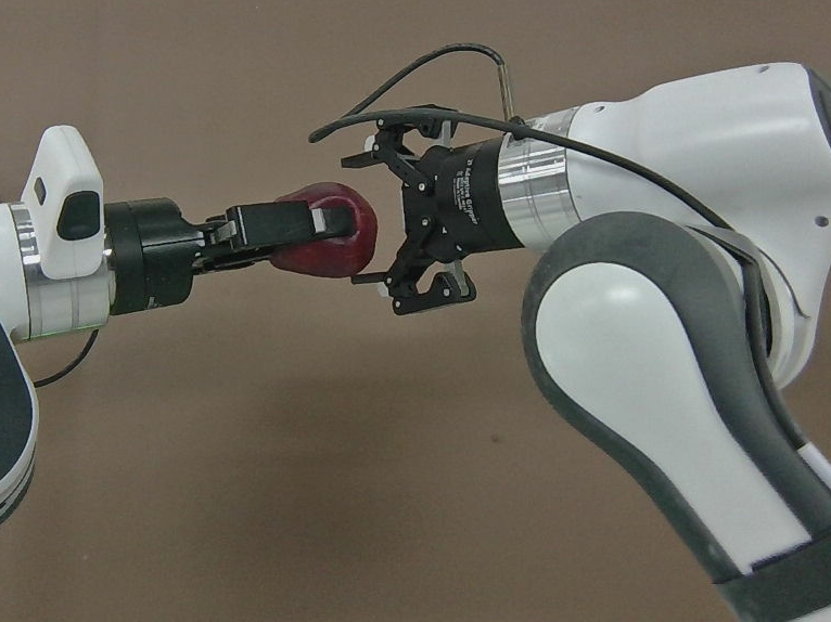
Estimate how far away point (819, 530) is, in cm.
27.4
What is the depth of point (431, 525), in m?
0.835
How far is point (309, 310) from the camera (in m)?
0.865
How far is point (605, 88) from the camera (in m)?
0.909
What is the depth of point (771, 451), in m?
0.284
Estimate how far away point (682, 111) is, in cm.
38.2
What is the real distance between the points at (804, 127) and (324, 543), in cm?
67.5
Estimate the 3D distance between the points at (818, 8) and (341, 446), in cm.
79.6
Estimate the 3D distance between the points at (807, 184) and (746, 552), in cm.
16.9
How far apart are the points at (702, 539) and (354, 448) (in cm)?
58.4
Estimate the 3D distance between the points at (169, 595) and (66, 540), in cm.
13.0
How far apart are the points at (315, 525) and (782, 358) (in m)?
0.603
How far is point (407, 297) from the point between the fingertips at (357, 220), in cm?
8.7
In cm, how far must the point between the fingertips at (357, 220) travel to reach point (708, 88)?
29.6
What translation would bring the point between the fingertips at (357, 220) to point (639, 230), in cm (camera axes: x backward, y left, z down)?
28.0, -12.7, 0.9
